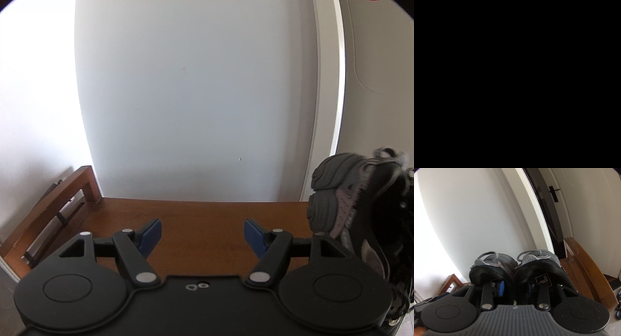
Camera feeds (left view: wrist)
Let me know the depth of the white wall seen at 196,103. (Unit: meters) I'd say 0.403 meters.
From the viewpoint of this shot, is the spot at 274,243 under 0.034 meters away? no
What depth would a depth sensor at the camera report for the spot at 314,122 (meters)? 0.390 meters from the camera.
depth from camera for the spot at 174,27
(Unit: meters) 0.313 meters from the camera.
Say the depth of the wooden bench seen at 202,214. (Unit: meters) 0.394 meters.
